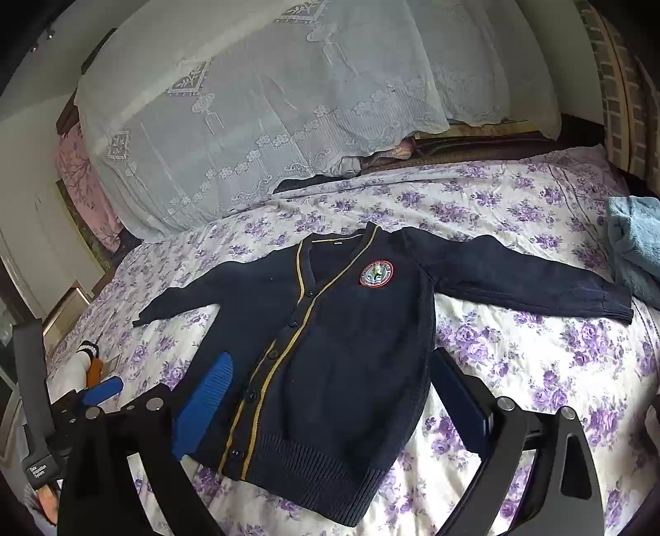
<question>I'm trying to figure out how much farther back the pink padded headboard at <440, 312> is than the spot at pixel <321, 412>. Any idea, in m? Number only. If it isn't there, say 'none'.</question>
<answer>none</answer>
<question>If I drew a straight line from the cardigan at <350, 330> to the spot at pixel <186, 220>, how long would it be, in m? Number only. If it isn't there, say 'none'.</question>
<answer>0.936</answer>
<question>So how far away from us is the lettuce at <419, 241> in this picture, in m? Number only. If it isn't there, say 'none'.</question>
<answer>none</answer>
